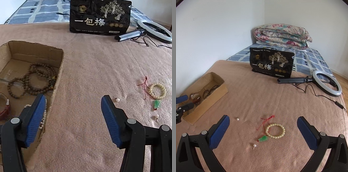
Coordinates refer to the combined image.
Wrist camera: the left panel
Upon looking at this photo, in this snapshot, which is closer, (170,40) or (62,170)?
(62,170)

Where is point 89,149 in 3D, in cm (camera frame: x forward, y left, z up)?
(20.8, -1.0, -12.0)

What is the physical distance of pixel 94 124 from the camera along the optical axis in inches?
9.46

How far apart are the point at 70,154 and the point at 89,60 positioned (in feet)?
0.84

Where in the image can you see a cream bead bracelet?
(158, 91)

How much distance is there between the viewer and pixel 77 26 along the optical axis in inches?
16.55

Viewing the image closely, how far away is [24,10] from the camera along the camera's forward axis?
23.62 inches

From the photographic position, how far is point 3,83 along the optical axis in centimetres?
24.9

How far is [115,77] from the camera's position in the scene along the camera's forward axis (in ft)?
1.07

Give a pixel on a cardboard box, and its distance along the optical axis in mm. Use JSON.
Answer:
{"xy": [36, 50], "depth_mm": 281}

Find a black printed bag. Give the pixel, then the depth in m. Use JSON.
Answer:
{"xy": [100, 17], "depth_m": 0.397}

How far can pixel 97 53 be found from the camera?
378 millimetres

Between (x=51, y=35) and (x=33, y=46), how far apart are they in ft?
0.54

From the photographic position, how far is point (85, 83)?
300mm

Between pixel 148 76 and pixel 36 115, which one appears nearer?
pixel 36 115

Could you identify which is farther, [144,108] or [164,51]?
[164,51]

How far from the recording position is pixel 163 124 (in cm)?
25.3

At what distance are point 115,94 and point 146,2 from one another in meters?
1.89

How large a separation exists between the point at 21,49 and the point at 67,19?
34.2 centimetres

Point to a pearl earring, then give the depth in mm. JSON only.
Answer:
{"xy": [157, 117], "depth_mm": 262}

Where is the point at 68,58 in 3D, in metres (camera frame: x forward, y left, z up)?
(0.345, 0.051, 0.079)
